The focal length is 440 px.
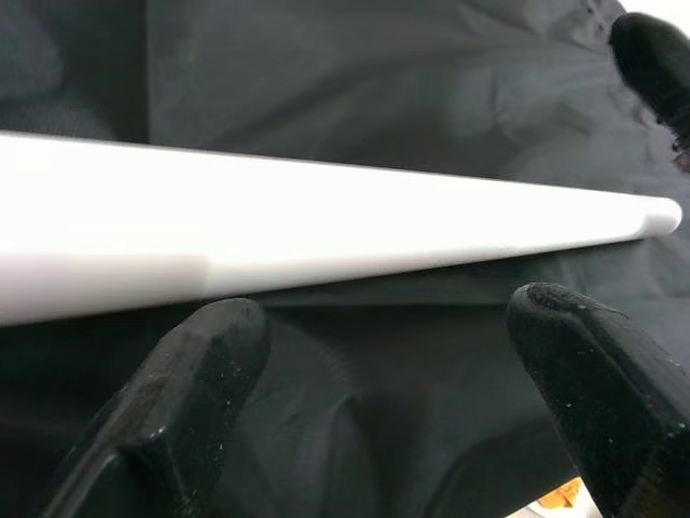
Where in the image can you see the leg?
[323, 232]

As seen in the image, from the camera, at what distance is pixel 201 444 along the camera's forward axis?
0.230ft

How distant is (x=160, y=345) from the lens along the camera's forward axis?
73mm

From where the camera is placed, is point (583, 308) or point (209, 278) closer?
point (583, 308)

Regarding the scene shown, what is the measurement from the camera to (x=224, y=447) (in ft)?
0.266

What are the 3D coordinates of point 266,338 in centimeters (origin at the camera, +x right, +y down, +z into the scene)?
(-1.9, 1.8, 10.2)

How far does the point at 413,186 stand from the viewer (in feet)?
0.491

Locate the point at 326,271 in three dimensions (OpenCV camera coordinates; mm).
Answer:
(-7, 4, 134)

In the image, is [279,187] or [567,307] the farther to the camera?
[279,187]

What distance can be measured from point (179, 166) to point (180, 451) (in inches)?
2.96

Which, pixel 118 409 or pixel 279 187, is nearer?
pixel 118 409

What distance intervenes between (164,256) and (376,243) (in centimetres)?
6.7

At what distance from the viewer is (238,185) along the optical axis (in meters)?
0.120

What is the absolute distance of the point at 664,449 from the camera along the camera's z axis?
2.26 inches

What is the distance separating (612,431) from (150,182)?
0.107m

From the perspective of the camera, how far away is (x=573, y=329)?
77 millimetres

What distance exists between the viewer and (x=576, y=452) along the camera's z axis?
0.247 feet

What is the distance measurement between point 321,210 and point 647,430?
0.094 metres
